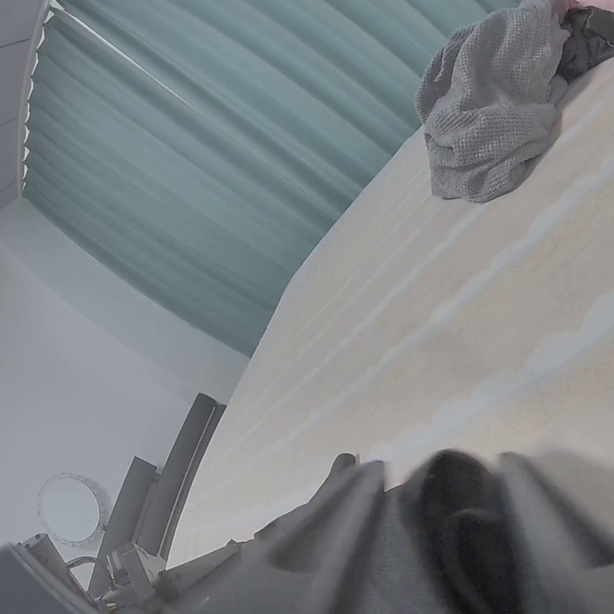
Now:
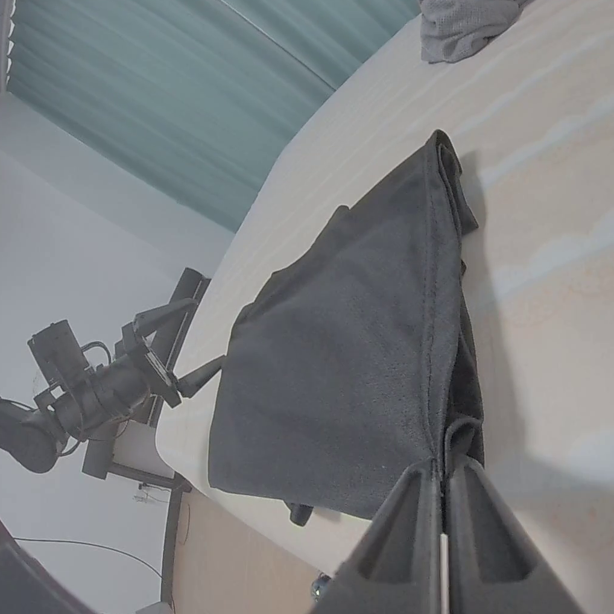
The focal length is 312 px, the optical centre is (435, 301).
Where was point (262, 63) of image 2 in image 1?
[265, 189]
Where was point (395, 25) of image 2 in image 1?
[394, 144]
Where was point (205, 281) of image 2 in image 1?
[218, 409]
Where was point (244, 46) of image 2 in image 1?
[246, 173]
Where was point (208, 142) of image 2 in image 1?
[217, 267]
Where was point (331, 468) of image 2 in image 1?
out of view
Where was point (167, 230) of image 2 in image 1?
[178, 354]
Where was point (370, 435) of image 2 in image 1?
out of view
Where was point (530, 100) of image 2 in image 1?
out of view
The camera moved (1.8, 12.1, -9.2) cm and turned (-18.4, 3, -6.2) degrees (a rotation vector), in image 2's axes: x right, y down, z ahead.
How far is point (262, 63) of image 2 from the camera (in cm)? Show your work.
Same point in image 1: (265, 189)
Lens distortion: too large to triangulate
Depth ≈ 125.0 cm
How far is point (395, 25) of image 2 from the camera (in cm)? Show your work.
Same point in image 1: (394, 144)
Lens distortion: too large to triangulate
Depth ≈ 114.3 cm
